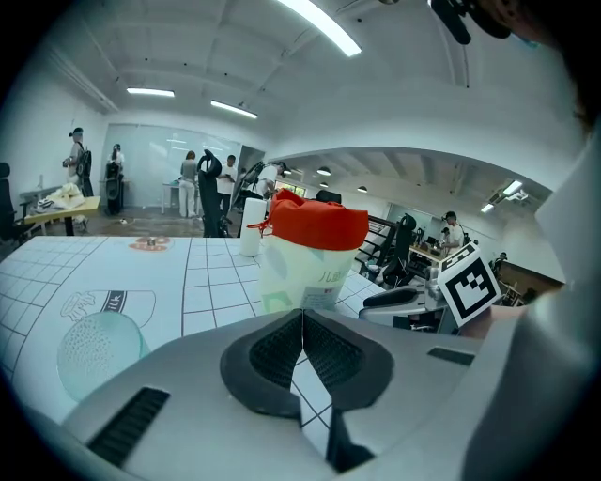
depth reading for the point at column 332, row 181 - 502 centimeters
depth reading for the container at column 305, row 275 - 21 centimeters
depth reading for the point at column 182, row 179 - 261 centimeters
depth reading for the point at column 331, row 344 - 7 centimeters
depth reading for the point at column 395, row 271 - 138 centimeters
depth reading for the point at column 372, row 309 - 19 centimeters
